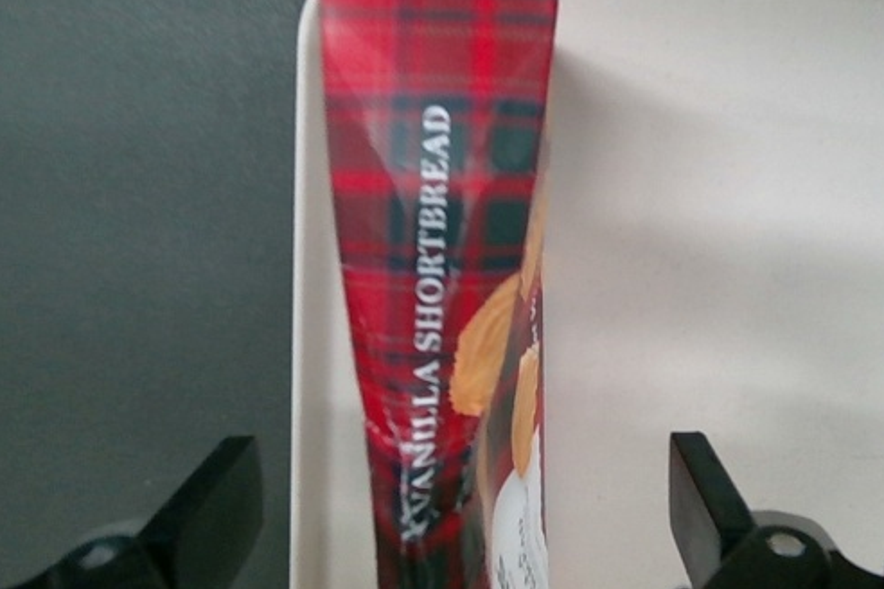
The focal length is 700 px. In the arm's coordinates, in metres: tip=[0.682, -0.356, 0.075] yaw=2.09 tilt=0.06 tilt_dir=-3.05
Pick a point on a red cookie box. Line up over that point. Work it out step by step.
Red cookie box: at (444, 315)
Going straight down, the gripper lands at: (460, 440)
Error right in the picture ≈ 0.001 m
Error up in the picture ≈ 0.043 m
Picture right, in the arm's axes = (cos(yaw), sin(yaw)) = (cos(2.09), sin(2.09)) = (-0.496, 0.868)
Picture up, in the arm's axes = (-sin(yaw), cos(yaw)) = (-0.868, -0.496)
Move = error right × picture right + error up × picture up = 0.001 × (-0.496, 0.868) + 0.043 × (-0.868, -0.496) = (-0.038, -0.020) m
Target = tip + move = (0.682, -0.356) + (-0.038, -0.020) = (0.644, -0.376) m
Length of the move = √((-0.038)² + (-0.020)²) = 0.043 m
Lined up to begin with (within 0.02 m)? 0.043 ≥ 0.02, so no
